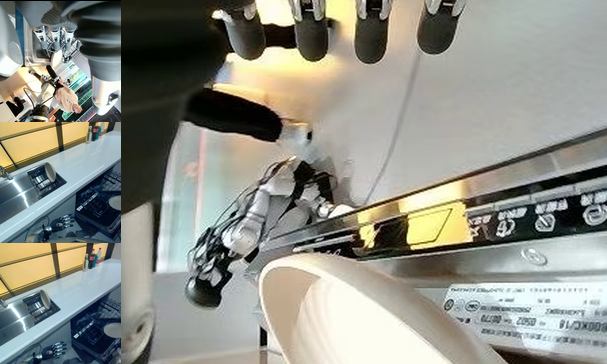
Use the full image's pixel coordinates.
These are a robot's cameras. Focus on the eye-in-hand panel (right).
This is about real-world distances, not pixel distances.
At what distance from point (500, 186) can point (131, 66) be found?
225 mm

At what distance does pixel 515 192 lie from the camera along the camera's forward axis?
239 mm

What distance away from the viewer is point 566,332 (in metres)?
0.211

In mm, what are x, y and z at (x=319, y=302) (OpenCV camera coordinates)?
(-30, 80, 286)

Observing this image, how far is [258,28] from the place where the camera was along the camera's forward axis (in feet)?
0.566

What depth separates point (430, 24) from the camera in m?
0.145

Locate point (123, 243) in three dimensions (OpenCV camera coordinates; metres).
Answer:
(-0.036, 0.009, 0.062)

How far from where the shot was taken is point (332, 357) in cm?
29.9

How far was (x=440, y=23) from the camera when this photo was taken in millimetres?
142

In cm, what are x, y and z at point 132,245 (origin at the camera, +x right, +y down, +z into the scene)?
(-3.6, 1.0, 6.4)

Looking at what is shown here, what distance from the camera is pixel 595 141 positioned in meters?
0.208

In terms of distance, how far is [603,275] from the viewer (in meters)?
0.205

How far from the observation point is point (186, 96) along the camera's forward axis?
0.187ft
